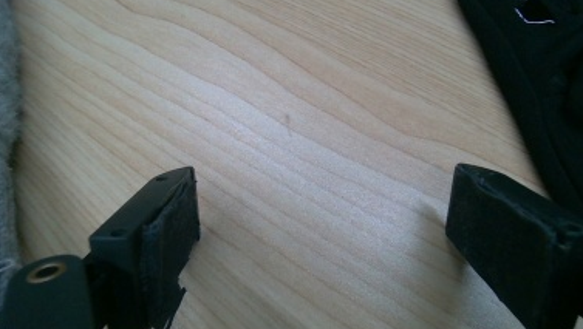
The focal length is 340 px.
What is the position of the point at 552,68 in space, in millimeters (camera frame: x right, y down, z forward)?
(94, -35, 119)

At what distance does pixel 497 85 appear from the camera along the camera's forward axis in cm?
13.1

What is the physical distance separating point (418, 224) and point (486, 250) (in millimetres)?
31

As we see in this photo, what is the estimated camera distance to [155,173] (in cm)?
11.4

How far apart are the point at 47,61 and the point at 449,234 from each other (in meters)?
0.167

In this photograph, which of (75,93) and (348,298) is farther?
(75,93)

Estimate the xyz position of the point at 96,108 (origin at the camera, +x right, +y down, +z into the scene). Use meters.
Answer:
(-0.074, -0.021, 0.127)

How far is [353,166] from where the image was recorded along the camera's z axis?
0.375 feet

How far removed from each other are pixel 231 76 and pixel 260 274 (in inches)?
3.08

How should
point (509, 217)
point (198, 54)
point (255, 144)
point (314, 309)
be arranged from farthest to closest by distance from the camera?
point (198, 54) > point (255, 144) > point (314, 309) > point (509, 217)

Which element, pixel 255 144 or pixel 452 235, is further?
pixel 255 144

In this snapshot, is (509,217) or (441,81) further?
(441,81)

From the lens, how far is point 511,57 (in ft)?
0.414

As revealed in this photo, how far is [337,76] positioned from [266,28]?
0.135 ft

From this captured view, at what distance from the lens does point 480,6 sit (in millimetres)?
140

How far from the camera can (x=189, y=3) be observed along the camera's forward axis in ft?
0.514

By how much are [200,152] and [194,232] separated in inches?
1.26

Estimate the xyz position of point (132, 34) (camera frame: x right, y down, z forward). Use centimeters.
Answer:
(-7.0, -5.7, 14.7)

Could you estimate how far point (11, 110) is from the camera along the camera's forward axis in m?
0.120

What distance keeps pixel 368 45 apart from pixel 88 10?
0.130 meters

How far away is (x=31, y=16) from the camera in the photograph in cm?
15.3

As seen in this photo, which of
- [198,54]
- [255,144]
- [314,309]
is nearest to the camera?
[314,309]

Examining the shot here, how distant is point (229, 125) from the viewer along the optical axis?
0.123m
